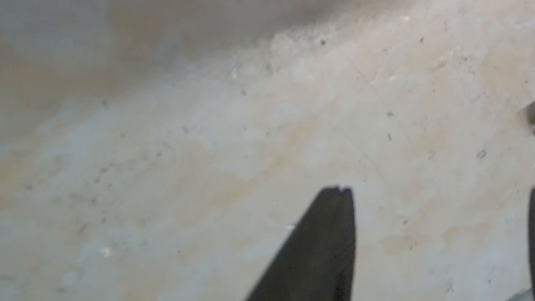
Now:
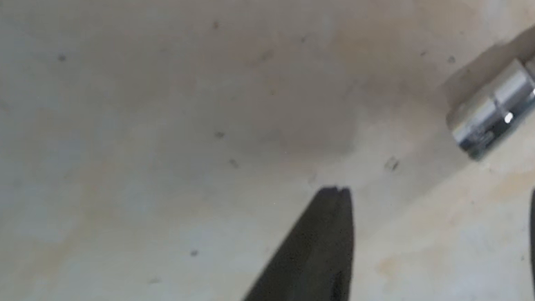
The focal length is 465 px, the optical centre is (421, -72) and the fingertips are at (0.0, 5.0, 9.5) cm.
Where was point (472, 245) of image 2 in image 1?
[506, 225]
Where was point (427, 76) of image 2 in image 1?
[523, 97]
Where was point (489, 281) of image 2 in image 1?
[505, 256]
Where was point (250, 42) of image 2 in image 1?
[436, 55]
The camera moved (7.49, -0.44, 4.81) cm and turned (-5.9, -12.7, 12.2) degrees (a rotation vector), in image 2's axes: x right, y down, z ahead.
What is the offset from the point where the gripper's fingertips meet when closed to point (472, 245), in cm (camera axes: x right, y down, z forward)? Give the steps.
Match in image 1: (506, 225)
Lens distortion: small
With the camera's turn undone = (506, 225) rotated by (5.9, 12.7, -12.2) degrees = (669, 147)
Parallax in x = 669 - 472 = 197 px
Pixels from centre = 669 - 421 = 248 px
Depth = (focal length * move right - pixels from centre * move ahead) / parallax = (465 * 7.49 - 248 * 4.81) / 197 = (3482.85 - 1192.88) / 197 = 2289.97 / 197 = 11.6 cm
Right of the camera ~ 1.2 cm
Down from the camera ~ 7.4 cm
From the fingertips = (right, down, depth) - fingertips = (1.2, 7.4, 11.6) - (0.0, 5.0, 9.5) = (1.2, 2.4, 2.1) cm
Between the fingers? no
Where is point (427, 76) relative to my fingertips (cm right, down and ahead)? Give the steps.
Match in image 1: (523, 97)
Lens distortion: small
With the camera's turn undone = (523, 97) rotated by (5.9, 12.7, -12.2) degrees = (664, 19)
Parallax in x = 664 - 427 = 237 px
Pixels from centre = 664 - 421 = 243 px
Depth = (focal length * move right - pixels from centre * move ahead) / parallax = (465 * 7.49 - 243 * 4.81) / 237 = (3482.85 - 1168.83) / 237 = 2314.02 / 237 = 9.8 cm
Right of the camera ~ 0.1 cm
Down from the camera ~ 2.9 cm
From the fingertips = (right, down, depth) - fingertips = (0.1, 2.9, 9.8) - (0.0, 5.0, 9.5) = (0.1, -2.1, 0.3) cm
Between the fingers? no
